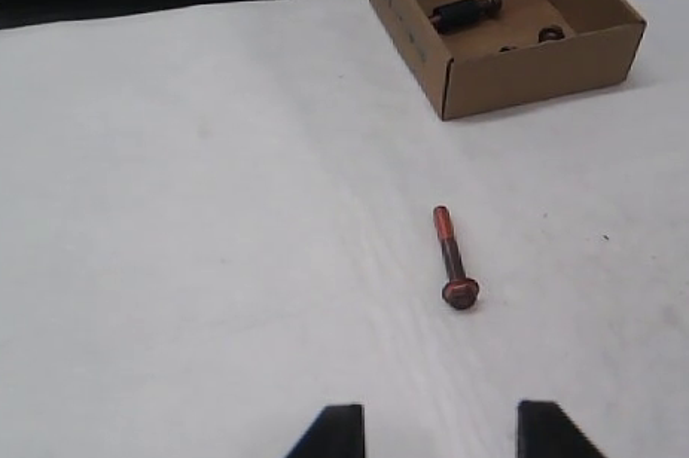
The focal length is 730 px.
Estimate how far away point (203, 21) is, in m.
0.542
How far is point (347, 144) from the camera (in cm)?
47.0
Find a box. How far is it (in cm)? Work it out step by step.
Location: (542, 75)
Edges: (387, 32), (635, 9)
Span in pixels = √((635 − 387)² + (32 − 9)²) = 249 px
Real span ≈ 17.6 cm
Depth = focal length × real span / span in pixels = 730 × 17.6 / 249 = 51.6 cm
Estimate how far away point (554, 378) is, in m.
0.373
